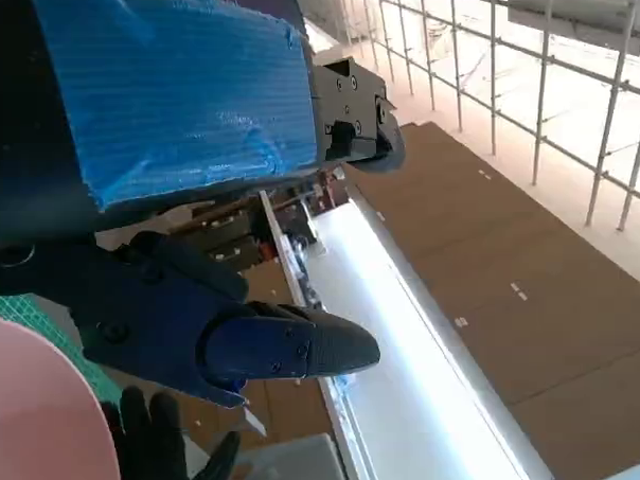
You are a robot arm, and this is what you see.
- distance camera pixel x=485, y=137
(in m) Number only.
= 3.46
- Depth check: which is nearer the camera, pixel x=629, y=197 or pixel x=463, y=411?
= pixel x=463, y=411
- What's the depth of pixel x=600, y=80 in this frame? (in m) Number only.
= 2.47
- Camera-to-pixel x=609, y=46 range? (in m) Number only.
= 2.36
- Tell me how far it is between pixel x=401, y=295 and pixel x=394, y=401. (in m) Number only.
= 0.69
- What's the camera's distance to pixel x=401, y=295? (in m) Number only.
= 2.55
